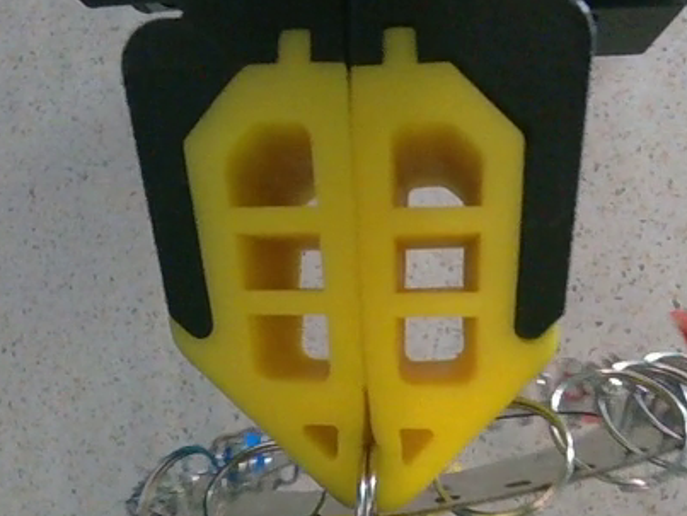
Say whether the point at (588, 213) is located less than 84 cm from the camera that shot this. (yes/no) yes
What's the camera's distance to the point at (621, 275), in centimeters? Its depth is about 33.5 cm.
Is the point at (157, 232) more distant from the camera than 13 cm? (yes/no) no
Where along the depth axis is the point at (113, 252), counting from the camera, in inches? 17.1 in, roughly.
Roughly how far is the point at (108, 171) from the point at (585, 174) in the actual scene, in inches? Best guess: 11.8 in.
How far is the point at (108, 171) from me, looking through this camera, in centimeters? About 44.6 cm from the camera.
